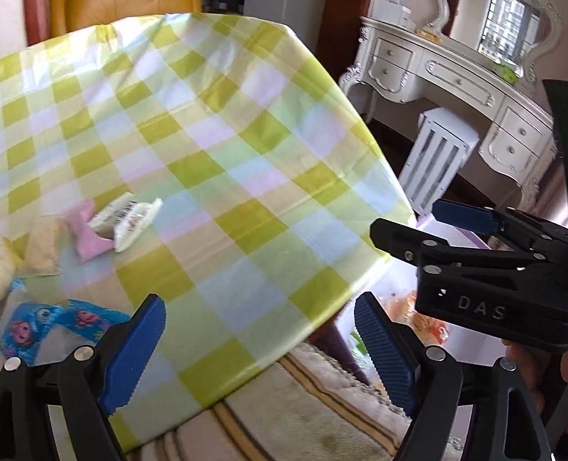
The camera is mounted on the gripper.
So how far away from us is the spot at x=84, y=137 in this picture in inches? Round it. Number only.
13
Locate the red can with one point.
not in view
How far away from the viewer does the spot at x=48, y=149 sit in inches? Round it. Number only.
12
